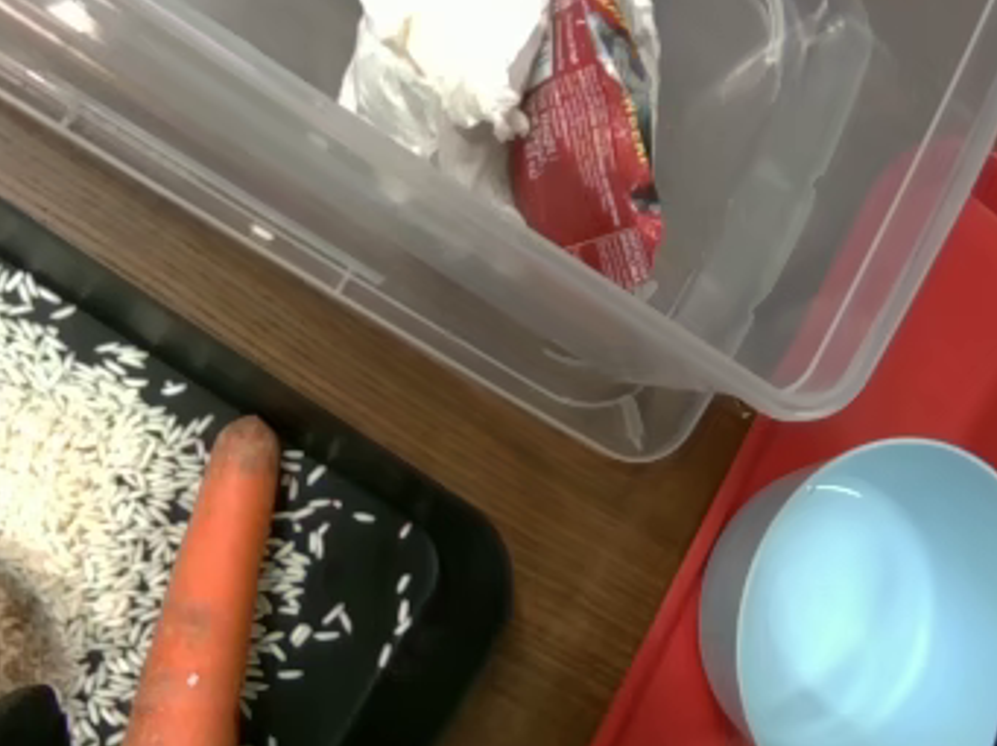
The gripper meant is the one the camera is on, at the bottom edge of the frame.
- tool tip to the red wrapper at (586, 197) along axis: 0.180 m
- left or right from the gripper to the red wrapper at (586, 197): right
